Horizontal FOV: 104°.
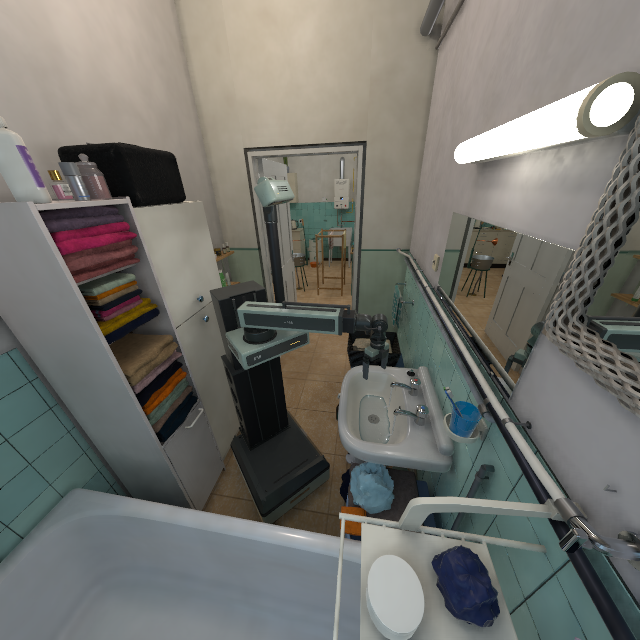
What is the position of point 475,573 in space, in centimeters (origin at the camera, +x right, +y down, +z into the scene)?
(27.2, 44.4, 43.2)

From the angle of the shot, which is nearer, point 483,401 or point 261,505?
point 483,401

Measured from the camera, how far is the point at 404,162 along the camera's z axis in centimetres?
182.5

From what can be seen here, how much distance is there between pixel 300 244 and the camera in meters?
6.153

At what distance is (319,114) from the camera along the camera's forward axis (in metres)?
1.772

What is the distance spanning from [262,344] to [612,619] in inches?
41.93

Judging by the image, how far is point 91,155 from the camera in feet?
3.040

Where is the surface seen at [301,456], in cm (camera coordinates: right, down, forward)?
(-11.9, 88.0, 159.2)

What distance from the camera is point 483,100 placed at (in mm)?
884

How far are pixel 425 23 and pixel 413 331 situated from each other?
5.920 ft

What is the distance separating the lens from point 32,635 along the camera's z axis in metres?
0.958

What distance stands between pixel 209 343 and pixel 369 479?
116.5 cm

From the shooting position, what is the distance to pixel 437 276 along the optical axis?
1.308 m

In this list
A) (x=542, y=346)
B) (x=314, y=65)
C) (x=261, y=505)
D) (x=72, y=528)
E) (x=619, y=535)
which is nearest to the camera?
(x=619, y=535)

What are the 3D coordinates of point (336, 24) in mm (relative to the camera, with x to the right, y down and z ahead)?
(103, -1851, 1545)

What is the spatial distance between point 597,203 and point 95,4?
2133 millimetres

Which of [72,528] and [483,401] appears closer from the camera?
[483,401]

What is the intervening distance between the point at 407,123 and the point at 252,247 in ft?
5.070

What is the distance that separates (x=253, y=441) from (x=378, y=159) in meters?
2.196

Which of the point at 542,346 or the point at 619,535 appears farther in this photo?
the point at 542,346

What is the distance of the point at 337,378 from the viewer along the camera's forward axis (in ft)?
8.589

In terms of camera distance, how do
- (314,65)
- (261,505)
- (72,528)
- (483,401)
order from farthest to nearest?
(314,65) → (261,505) → (72,528) → (483,401)

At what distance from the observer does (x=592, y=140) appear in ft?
1.379
